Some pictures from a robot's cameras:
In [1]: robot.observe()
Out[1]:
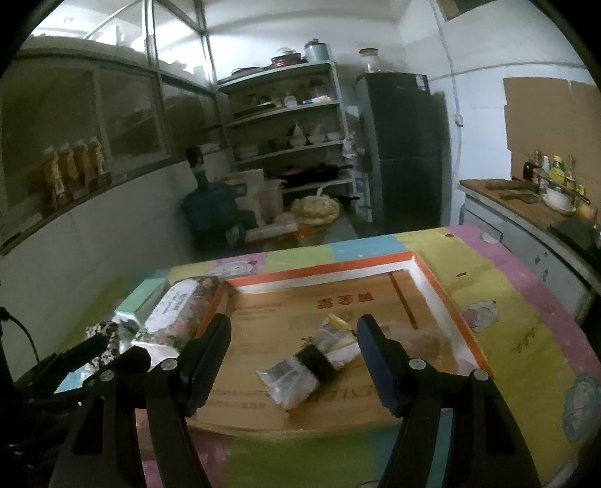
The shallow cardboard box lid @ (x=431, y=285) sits 10 inches from the camera.
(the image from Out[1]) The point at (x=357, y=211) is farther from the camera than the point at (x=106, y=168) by 63 inches.
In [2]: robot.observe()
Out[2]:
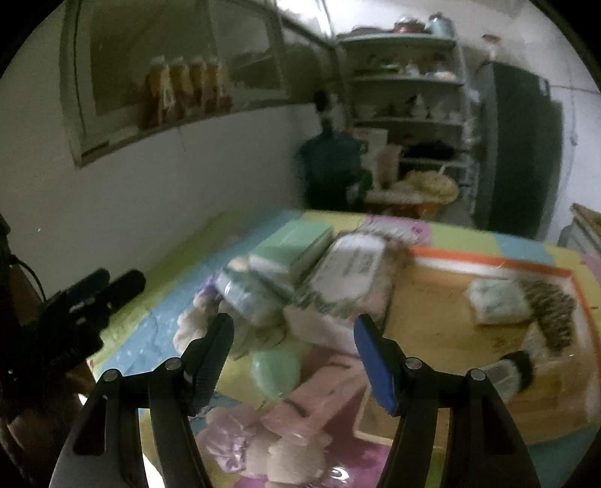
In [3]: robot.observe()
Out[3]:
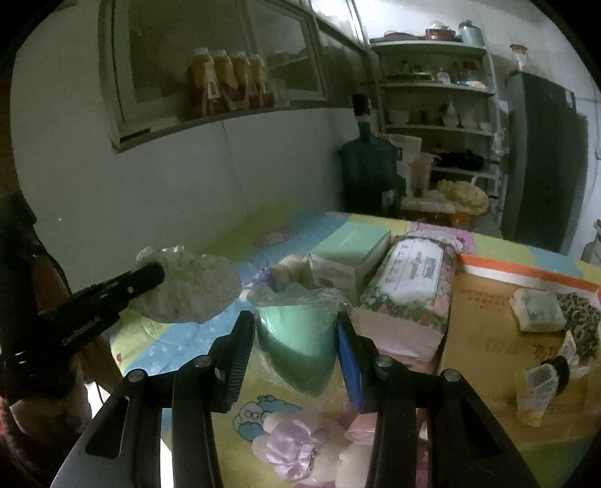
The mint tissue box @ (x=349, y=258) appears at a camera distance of 9 inches.
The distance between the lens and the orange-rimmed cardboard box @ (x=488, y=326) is 7 inches.
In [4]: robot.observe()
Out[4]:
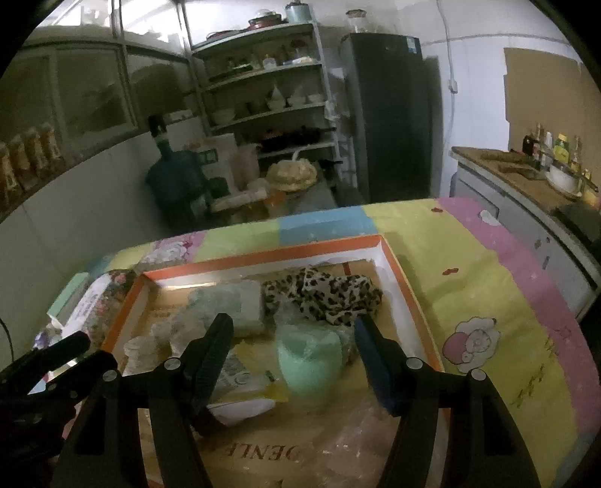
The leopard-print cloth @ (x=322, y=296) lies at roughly 7 inches from the camera.
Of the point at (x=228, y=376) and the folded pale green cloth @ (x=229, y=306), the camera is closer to the point at (x=228, y=376).
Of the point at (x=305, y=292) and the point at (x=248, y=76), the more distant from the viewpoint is the point at (x=248, y=76).
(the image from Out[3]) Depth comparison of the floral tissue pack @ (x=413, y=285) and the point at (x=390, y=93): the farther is the point at (x=390, y=93).
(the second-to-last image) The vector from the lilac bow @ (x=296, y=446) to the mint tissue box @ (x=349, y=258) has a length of 7 inches.
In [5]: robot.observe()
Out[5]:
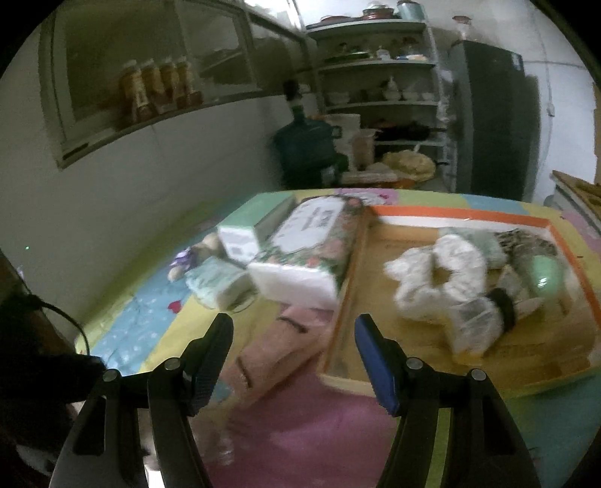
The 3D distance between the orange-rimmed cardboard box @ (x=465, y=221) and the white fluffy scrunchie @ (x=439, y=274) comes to 4 inches.
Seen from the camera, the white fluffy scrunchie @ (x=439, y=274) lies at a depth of 8 inches.
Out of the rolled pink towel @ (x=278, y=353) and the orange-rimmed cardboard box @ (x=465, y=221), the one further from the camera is the orange-rimmed cardboard box.
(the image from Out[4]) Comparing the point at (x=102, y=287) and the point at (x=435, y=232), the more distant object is the point at (x=435, y=232).
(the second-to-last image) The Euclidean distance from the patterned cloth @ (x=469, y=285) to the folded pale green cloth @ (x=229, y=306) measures 9 inches.
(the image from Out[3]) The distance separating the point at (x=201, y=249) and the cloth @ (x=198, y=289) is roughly 13 inches.
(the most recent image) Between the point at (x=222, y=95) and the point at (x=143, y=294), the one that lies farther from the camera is the point at (x=222, y=95).
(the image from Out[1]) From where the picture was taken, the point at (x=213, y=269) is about 18 inches away.
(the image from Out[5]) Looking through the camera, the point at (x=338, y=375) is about 6 inches away.
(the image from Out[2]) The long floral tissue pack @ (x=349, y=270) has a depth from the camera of 9 inches.
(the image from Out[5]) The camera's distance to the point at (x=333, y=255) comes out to 8 inches.
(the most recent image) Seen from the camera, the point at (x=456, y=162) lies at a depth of 64 inches.
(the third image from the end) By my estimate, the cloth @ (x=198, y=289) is 7 inches from the camera.
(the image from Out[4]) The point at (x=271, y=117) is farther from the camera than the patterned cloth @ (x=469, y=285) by 62 inches.
